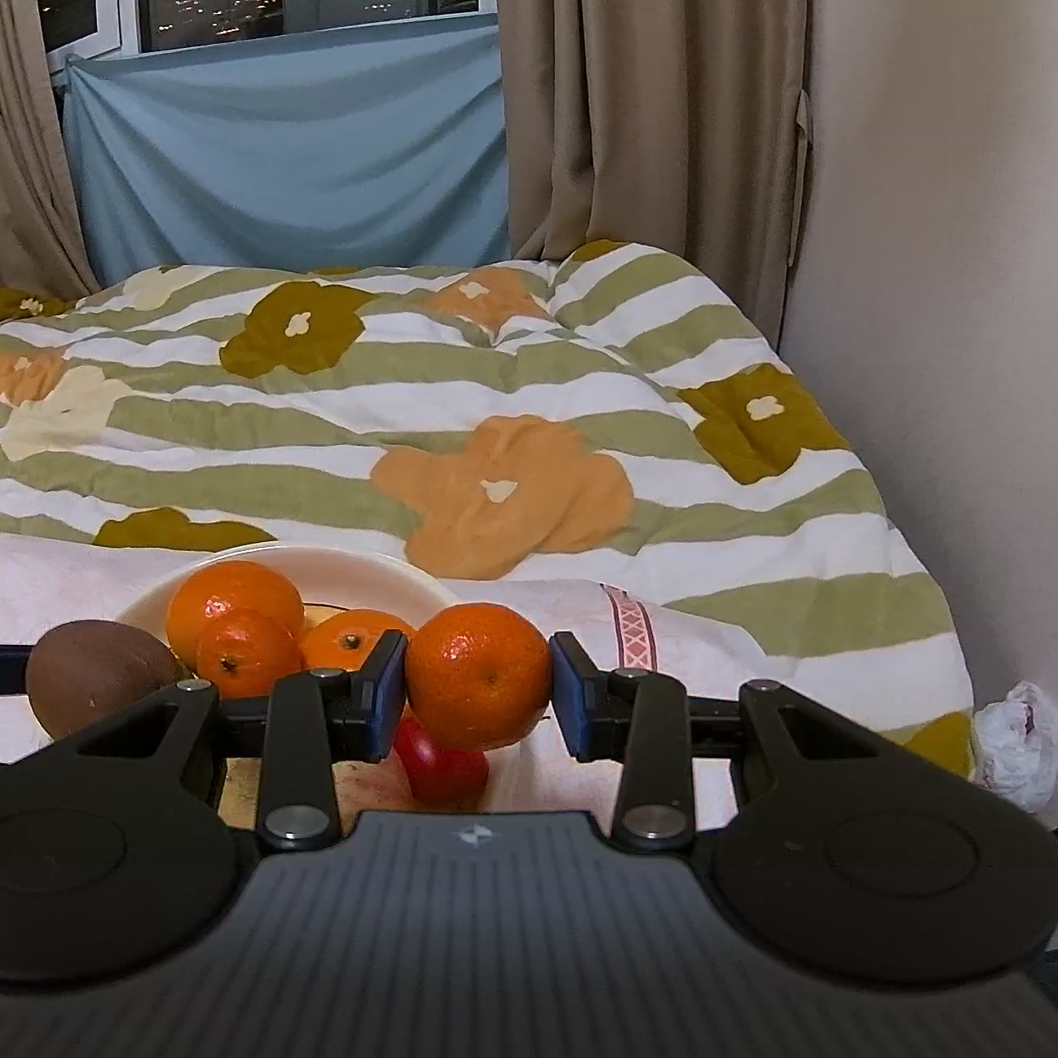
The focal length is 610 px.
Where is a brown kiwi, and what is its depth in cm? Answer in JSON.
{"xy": [86, 671], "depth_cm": 14.8}
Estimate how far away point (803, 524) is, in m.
0.54
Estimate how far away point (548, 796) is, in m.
0.22
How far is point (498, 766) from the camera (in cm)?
20.2
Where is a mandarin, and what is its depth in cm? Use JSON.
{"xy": [475, 663], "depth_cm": 12.4}
